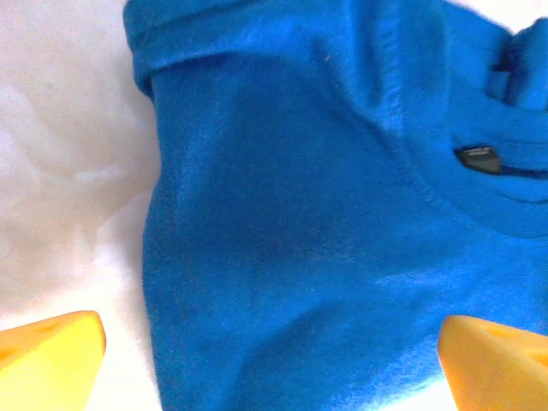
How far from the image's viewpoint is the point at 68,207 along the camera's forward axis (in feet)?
0.345

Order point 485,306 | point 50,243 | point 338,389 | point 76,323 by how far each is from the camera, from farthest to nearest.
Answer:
point 485,306
point 338,389
point 50,243
point 76,323

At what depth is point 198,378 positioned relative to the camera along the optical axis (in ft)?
0.372

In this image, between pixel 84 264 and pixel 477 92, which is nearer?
pixel 84 264

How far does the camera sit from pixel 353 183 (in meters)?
0.119

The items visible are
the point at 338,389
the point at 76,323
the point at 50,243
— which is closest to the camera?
the point at 76,323

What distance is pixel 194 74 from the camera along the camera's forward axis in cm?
9.8

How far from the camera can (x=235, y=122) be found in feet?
0.342

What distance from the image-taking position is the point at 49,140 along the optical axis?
0.333ft

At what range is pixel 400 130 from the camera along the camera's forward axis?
0.116 meters

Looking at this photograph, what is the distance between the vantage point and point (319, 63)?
104mm

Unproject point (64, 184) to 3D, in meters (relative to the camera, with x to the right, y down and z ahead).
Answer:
(-0.064, -0.007, 0.104)

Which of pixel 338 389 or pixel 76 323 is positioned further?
pixel 338 389

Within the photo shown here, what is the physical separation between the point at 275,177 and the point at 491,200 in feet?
0.327

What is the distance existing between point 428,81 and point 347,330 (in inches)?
3.55

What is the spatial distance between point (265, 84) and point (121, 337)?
0.098 metres

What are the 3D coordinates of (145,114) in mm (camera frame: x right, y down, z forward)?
(-42, -32, 114)

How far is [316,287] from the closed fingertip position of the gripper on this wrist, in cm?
2.9

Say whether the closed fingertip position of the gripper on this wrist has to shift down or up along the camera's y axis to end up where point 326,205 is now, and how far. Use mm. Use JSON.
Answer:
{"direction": "up", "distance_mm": 35}

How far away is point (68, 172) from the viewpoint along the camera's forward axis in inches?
4.11

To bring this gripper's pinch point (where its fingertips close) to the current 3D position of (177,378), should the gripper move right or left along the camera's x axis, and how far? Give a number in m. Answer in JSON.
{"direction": "left", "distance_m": 0.031}

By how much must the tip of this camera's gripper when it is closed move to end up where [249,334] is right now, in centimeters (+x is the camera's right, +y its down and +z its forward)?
(-0.7, 0.8, 2.0)

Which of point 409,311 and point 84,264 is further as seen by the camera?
point 409,311

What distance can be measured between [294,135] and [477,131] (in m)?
0.089

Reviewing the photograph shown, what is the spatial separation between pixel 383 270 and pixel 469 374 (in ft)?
0.152

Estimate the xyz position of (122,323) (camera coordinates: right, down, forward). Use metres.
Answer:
(-0.050, 0.040, 0.116)

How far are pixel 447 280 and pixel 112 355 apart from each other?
0.129m
